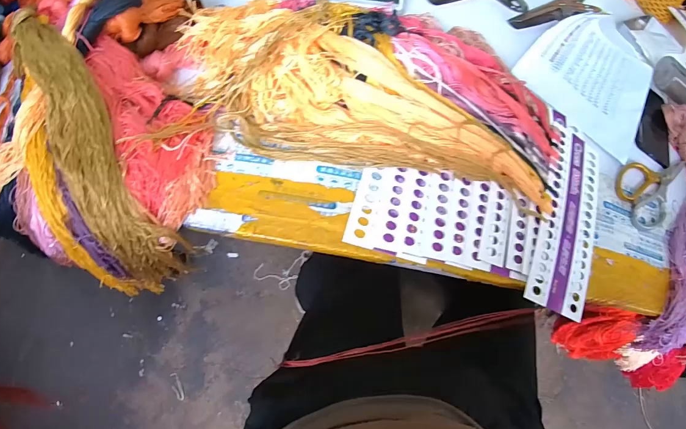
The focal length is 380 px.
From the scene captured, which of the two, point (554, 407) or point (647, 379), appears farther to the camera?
point (554, 407)

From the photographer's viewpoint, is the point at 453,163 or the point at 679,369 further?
the point at 679,369

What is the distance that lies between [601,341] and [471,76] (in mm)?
721

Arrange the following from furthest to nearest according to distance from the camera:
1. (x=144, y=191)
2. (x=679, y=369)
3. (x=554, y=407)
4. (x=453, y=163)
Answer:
(x=554, y=407), (x=679, y=369), (x=453, y=163), (x=144, y=191)

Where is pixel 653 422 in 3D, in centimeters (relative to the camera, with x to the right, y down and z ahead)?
(142.9, 87.5, 106.7)

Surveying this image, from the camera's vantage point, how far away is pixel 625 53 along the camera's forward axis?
53.1 centimetres

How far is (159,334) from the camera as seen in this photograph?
3.112ft

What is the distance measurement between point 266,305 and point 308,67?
2.416 feet

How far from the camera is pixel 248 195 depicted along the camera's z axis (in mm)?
392

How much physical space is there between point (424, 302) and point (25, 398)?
4.740 ft

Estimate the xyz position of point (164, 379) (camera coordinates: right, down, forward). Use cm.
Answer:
(-50.7, 44.7, 89.6)

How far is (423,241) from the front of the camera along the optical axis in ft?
1.24

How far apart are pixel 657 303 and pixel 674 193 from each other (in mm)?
201

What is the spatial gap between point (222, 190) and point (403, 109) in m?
0.22

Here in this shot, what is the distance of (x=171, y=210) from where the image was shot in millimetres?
370

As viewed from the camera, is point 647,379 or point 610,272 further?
point 647,379

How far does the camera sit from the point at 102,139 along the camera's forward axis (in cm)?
33.7

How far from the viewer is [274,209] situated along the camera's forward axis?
0.39 m

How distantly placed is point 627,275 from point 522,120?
23.5 centimetres

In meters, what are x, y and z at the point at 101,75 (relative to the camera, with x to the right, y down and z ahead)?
(-0.287, -0.179, 0.363)

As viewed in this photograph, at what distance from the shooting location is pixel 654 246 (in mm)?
395

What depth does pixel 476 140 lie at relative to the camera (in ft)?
1.30

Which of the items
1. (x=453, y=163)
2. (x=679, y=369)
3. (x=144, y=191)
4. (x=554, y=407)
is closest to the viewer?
(x=144, y=191)
